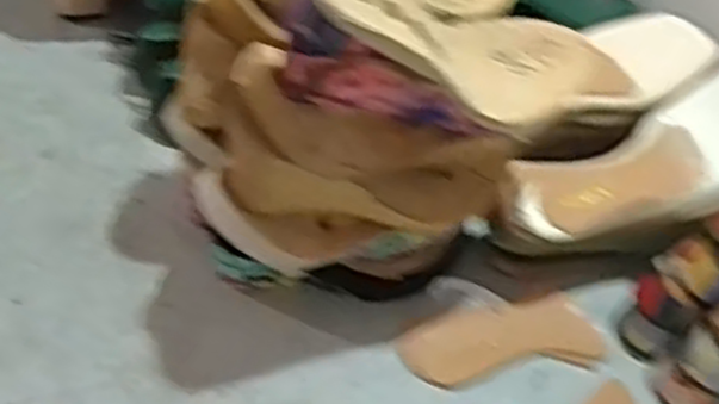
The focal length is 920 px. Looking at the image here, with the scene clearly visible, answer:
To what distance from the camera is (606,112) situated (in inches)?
32.41

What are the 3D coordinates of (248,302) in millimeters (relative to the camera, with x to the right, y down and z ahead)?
(-90, 82, 745)

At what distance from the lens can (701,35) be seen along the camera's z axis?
841 millimetres

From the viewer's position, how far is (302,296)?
0.76 metres

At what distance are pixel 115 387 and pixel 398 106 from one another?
0.30 metres

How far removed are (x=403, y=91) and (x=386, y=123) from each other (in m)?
0.05

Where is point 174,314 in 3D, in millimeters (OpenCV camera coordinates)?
(-150, 91, 736)

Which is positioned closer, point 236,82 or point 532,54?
point 236,82

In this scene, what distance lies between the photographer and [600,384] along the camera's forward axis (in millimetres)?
766

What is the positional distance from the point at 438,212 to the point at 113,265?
0.27 metres

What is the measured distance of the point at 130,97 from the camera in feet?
2.79

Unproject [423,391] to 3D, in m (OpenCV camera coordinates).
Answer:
(0.049, 0.147, 0.727)

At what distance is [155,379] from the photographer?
0.69m

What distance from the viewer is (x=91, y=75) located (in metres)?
0.86

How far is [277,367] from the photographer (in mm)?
724

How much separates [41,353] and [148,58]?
0.29 metres

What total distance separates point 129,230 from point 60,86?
0.18 meters

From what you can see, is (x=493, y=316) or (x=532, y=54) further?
(x=493, y=316)

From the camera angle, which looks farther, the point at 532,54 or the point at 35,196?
the point at 35,196

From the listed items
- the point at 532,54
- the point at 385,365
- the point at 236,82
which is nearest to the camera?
the point at 236,82

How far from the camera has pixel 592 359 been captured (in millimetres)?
779

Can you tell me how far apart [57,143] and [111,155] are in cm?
5.0

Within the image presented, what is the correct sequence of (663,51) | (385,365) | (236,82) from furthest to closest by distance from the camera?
(663,51)
(385,365)
(236,82)
